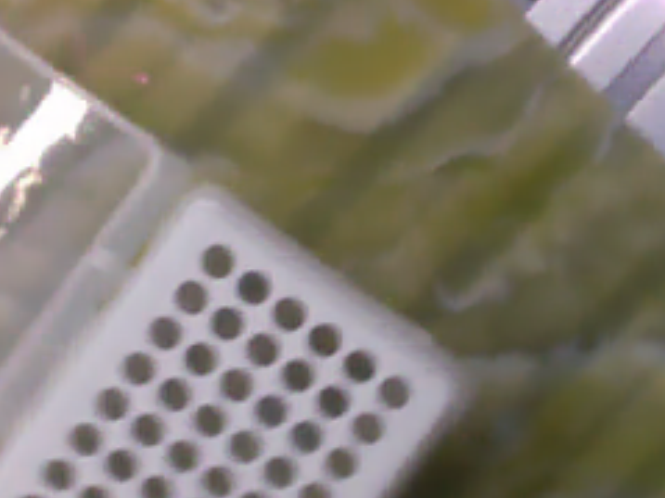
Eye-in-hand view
Operator: What's the straight distance from pixel x=223, y=460 over to pixel x=107, y=479 in cm?
Robot: Around 2.8cm.
Operator: how far is pixel x=226, y=4 from pixel x=365, y=265 in real life
[cm]
Robot: Around 8.1cm.
Operator: quick check: pixel x=365, y=265 or pixel x=159, y=379 closer to cam?
Robot: Pixel x=159, y=379.
Operator: Report the depth value at pixel x=301, y=393. [cm]
Robot: Around 29.4cm.
Operator: Can you estimate how far pixel x=159, y=379 is from pixel x=301, y=393 in cm?
Robot: Around 3.3cm.
Operator: Camera-to-pixel x=223, y=460 range in cm?
Robot: Around 29.4cm.
Operator: What is the depth value of pixel x=107, y=479 in cm?
Robot: Around 29.5cm.
Operator: What's the distance from my viewpoint to pixel x=580, y=460 in cm?
Robot: Around 34.6cm.
